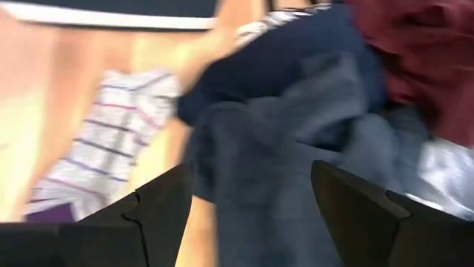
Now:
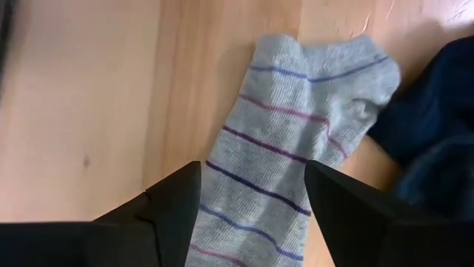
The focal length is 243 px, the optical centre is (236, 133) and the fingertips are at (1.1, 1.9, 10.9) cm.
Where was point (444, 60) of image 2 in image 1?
[206, 72]
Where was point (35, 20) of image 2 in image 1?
out of view
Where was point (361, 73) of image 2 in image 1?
[156, 83]
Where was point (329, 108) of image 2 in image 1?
[139, 102]
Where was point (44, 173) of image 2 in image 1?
out of view
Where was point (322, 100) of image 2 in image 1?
[134, 99]
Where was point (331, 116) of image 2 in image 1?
[140, 106]
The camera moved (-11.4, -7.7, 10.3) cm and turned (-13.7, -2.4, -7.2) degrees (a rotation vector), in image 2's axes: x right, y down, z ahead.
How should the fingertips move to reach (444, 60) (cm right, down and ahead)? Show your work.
Match in image 1: (206, 72)
Lens distortion: small
With the camera's turn undone = (206, 72) rotated by (13.7, 2.4, 7.2) degrees = (226, 2)
Shift in x = 226 - 444 = -218 px
Pixels from centre = 226 - 236 = -10 px
Depth = (focal length × move right - pixels from centre × move ahead) / shift = (243 × (-11.4) - (-10) × 10.3) / (-218) = (-2770.2 - (-103)) / (-218) = -2667.2 / (-218) = 12.2 cm
Right of the camera ≈ 10.6 cm
Down from the camera ≈ -3.7 cm
From the fingertips = (right, down, depth) - fingertips = (10.6, -3.7, 12.2) - (1.1, 1.9, 10.9) = (9.5, -5.6, 1.3) cm
Between the fingers? no
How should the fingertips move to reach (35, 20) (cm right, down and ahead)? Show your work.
Match in image 1: out of view, so can't triangulate
Depth by eye ≈ 10.9 cm
Right of the camera = (x - centre x) × depth / focal length = (35 - 236) × 10.9 / 243 = -9.0 cm
Down from the camera = (y - centre y) × depth / focal length = (20 - 133) × 10.9 / 243 = -5.1 cm
From the fingertips = (right, down, depth) - fingertips = (-9.0, -5.1, 10.9) - (1.1, 1.9, 10.9) = (-10.1, -7.0, 0.0) cm
Between the fingers? no
